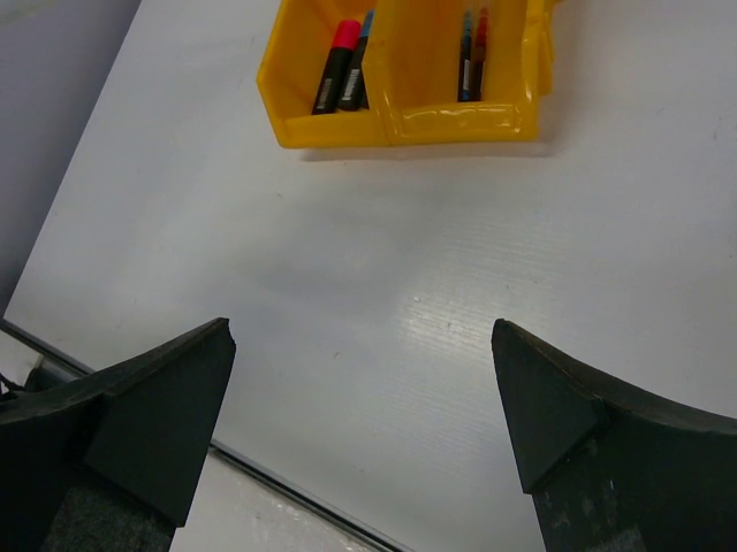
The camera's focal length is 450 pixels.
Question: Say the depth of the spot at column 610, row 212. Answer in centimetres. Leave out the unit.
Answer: 30.9

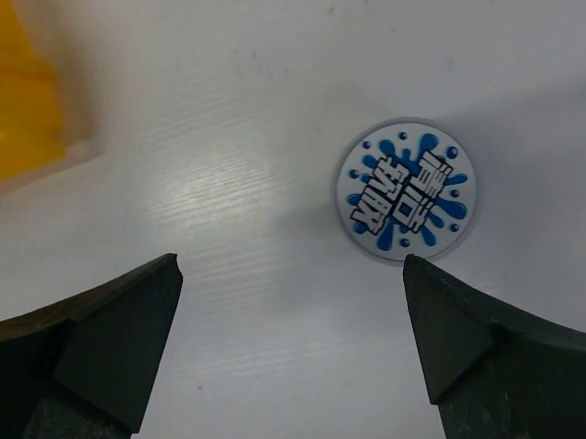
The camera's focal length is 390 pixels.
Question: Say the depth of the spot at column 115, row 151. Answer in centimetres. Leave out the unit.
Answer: 24.7

